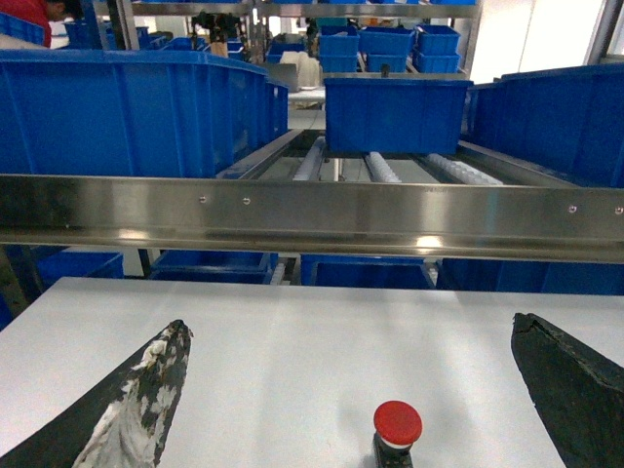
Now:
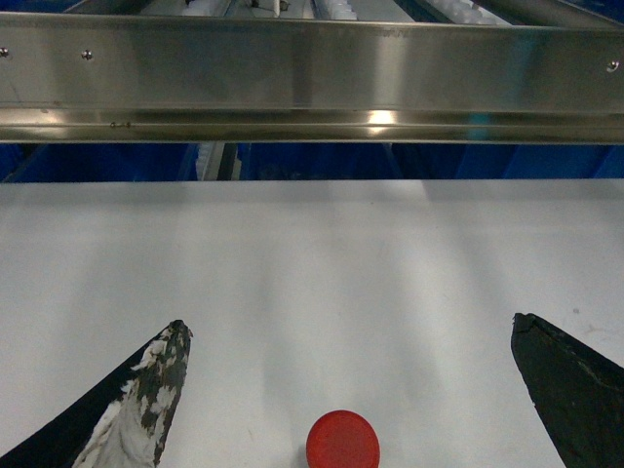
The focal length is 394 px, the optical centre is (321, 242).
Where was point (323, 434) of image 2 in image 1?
[383, 410]
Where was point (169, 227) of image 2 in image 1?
[269, 314]
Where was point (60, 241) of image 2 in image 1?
[197, 319]
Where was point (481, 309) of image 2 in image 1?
[504, 378]
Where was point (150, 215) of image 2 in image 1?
[257, 306]
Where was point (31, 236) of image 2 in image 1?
[178, 315]
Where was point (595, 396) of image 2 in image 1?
on the gripper
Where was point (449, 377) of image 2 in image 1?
[480, 421]
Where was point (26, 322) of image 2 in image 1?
hidden
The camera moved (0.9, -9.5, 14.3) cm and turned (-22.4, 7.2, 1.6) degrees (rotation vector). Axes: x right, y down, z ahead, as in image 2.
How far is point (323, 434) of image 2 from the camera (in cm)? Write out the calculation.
In image 1: (383, 410)
Lens distortion: small
With the camera's turn undone = (383, 410) rotated by (22.4, -7.2, -1.6) degrees = (332, 245)
Parallax in y = 245 − 434 = -189 px
Pixels from centre = 245 − 242 = 3 px
Depth = (focal length × move down − pixels from centre × move ahead) / parallax = (394 × (-9.5) − 3 × 14.3) / (-189) = (-3743 − 42.9) / (-189) = -3785.9 / (-189) = 20.0 cm
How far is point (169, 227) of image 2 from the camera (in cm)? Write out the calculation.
In image 1: (269, 314)
Lens distortion: small
With the camera's turn undone = (269, 314) rotated by (22.4, -7.2, -1.6) degrees = (216, 160)
Parallax in y = 160 − 227 = -67 px
Pixels from centre = 160 − 242 = -82 px
Depth = (focal length × move down − pixels from centre × move ahead) / parallax = (394 × (-9.5) − (-82) × 14.3) / (-67) = (-3743 − (-1172.6)) / (-67) = -2570.4 / (-67) = 38.4 cm
